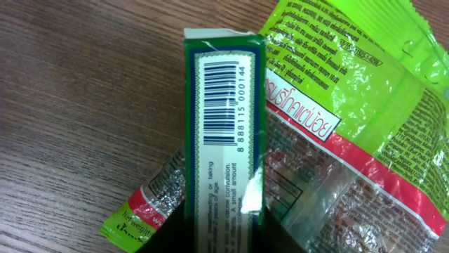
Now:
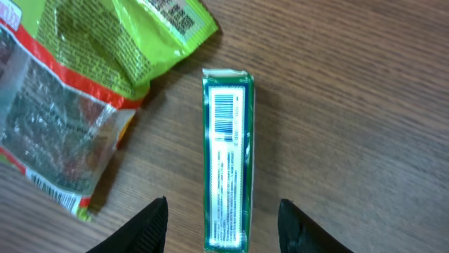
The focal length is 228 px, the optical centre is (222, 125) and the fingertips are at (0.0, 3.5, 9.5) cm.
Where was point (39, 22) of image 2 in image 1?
[391, 137]
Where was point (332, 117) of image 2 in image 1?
out of view
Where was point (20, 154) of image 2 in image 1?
out of view
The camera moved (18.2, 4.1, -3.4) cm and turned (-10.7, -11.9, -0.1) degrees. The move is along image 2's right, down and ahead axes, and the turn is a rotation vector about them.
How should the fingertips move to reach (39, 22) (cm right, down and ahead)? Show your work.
In image 1: (391, 137)
Lens distortion: small
Corrected for the turn = (391, 137) rotated by (10.7, 11.9, 0.1) degrees = (481, 92)
Parallax in x = 481 - 39 = 442 px
Pixels from centre = 481 - 222 = 259 px
Depth = (focal length * move right - pixels from centre * move ahead) / parallax = (228 * 18.2 - 259 * (-3.4)) / 442 = (4149.6 - (-880.6)) / 442 = 5030.2 / 442 = 11.4 cm
Right of the camera = (x - centre x) * depth / focal length = (39 - 222) * 11.4 / 228 = -9.2 cm
Down from the camera = (y - centre y) * depth / focal length = (22 - 125) * 11.4 / 228 = -5.2 cm
Offset = (right, down, depth) - fingertips = (-9.2, -5.2, 11.4) - (0.0, 3.5, 9.5) = (-9.2, -8.7, 1.9) cm
Between the fingers? no
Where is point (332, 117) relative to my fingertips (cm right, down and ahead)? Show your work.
In image 1: out of view, so can't triangulate
Depth by eye ~ 13.5 cm
Right of the camera = (x - centre x) * depth / focal length = (332 - 222) * 13.5 / 228 = 6.5 cm
Down from the camera = (y - centre y) * depth / focal length = (117 - 125) * 13.5 / 228 = -0.5 cm
Offset = (right, down, depth) - fingertips = (6.5, -0.5, 13.5) - (0.0, 3.5, 9.5) = (6.5, -4.0, 4.0) cm
Between the fingers? no
